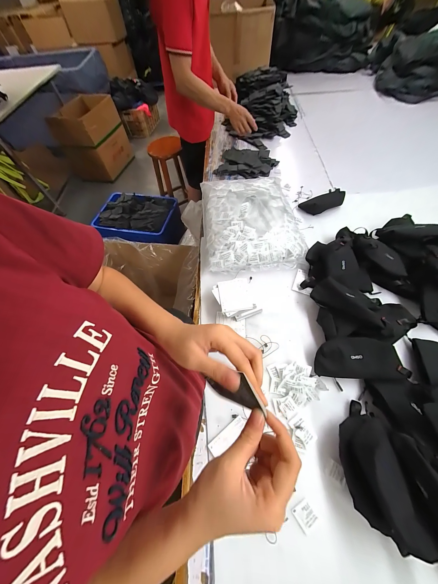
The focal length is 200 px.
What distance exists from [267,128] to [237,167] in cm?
51.6

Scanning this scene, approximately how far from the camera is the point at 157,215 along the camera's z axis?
1494mm

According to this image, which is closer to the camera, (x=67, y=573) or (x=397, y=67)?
(x=67, y=573)

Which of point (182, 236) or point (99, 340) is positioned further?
point (182, 236)

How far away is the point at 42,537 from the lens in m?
0.13

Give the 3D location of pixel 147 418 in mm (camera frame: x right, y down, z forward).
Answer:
(-85, 149, 233)

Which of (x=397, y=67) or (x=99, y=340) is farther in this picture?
(x=397, y=67)

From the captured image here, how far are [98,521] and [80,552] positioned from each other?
0.02 metres

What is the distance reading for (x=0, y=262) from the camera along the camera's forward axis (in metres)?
0.15

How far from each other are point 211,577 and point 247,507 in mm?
423

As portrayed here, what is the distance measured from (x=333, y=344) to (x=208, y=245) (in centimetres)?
49.5

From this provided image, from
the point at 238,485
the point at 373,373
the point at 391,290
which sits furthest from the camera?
the point at 391,290

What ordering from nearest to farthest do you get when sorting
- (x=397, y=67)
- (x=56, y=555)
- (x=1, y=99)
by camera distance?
1. (x=56, y=555)
2. (x=397, y=67)
3. (x=1, y=99)

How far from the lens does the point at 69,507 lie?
0.14 m

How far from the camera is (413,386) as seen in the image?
0.47 m

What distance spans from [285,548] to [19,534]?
0.51m

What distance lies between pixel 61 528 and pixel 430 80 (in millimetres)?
2827

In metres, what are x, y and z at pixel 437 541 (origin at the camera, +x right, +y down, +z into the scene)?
(0.357, 0.408, 0.323)

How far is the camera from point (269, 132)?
4.045 ft

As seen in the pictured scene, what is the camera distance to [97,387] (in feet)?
0.56

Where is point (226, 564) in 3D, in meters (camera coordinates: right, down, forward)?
(0.014, 0.531, 0.385)

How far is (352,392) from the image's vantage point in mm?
508

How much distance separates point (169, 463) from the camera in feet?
0.85
